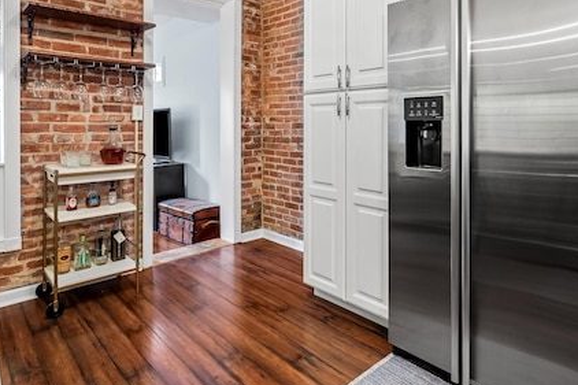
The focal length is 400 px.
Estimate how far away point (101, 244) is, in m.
3.092
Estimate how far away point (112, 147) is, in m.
2.965
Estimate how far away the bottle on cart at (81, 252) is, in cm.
292.2
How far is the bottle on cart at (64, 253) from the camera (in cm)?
281.3
